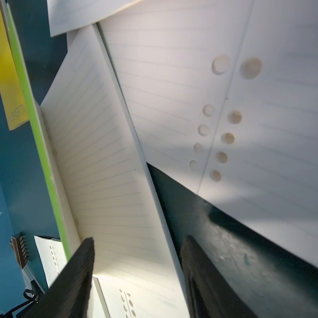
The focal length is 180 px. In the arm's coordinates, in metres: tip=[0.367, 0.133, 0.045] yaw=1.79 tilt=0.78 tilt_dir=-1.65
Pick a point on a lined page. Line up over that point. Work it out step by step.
Lined page: at (105, 178)
Spot straight below the gripper: (171, 223)
Gap right in the image ~ -0.066 m
Gap up in the image ~ 0.012 m
Image right, in the arm's axes = (cos(yaw), sin(yaw)) = (cos(1.79), sin(1.79)) = (-0.217, 0.976)
Image up, in the arm's axes = (-sin(yaw), cos(yaw)) = (-0.976, -0.217)
Move = gap right * image right + gap up * image up = -0.066 * (-0.217, 0.976) + 0.012 * (-0.976, -0.217) = (0.003, -0.067) m
Goal = tip + move = (0.367, 0.133) + (0.003, -0.067) = (0.370, 0.066) m
Length of the move = sqrt(0.003**2 + (-0.067)**2) = 0.067 m
Lined up before moving (within 0.02 m)? 0.067 >= 0.02, so no
